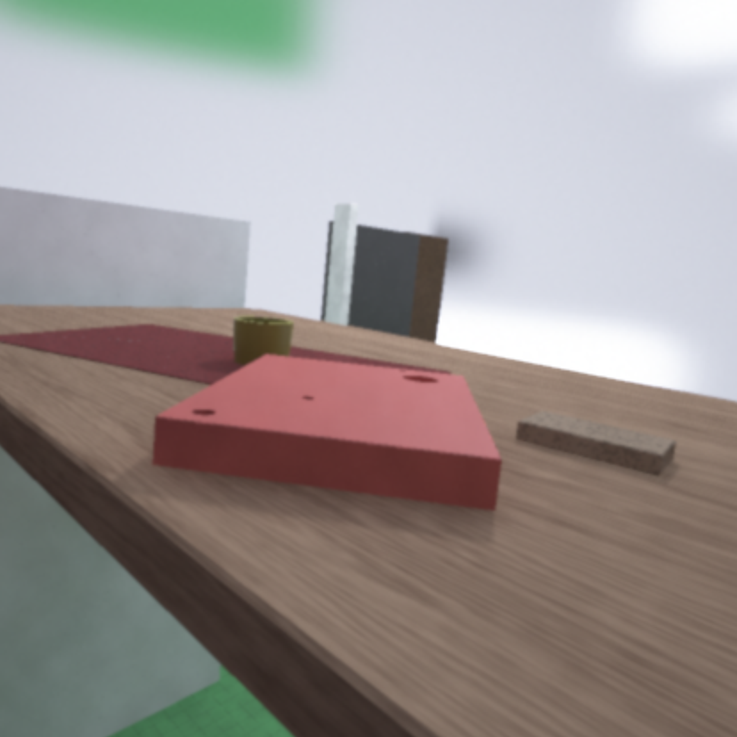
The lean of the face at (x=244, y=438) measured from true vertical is 0 deg.
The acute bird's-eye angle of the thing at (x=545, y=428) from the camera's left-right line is 36 deg.
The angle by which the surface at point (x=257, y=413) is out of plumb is 90 deg.
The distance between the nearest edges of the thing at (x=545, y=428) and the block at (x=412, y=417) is 3 centimetres.
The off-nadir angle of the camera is 80 deg.
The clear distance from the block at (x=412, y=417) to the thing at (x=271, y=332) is 6 centimetres.
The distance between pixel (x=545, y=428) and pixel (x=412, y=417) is 10 centimetres.
